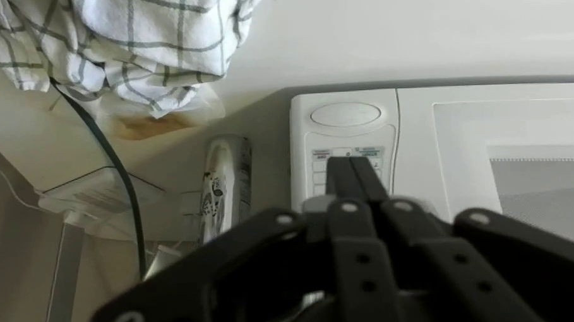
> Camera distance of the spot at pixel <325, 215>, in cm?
12.7 cm
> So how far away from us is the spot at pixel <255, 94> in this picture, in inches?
18.9 in
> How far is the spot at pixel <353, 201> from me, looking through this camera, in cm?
13.3 cm
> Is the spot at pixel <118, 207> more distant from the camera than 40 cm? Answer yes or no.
yes
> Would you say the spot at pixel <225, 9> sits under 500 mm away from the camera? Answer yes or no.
yes
